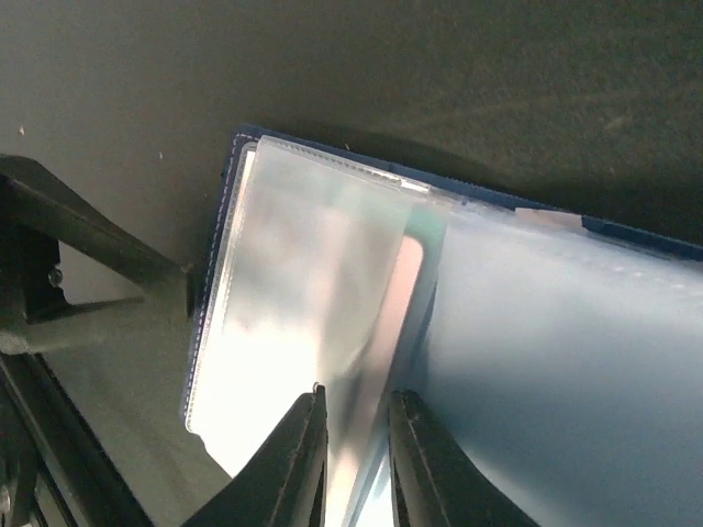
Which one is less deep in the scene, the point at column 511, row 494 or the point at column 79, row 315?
point at column 511, row 494
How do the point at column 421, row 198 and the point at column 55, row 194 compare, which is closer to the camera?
point at column 421, row 198
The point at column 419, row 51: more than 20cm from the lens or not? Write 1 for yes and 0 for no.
0
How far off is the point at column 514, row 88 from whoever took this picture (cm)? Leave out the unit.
8.5
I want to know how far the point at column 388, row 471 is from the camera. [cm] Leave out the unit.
8.9
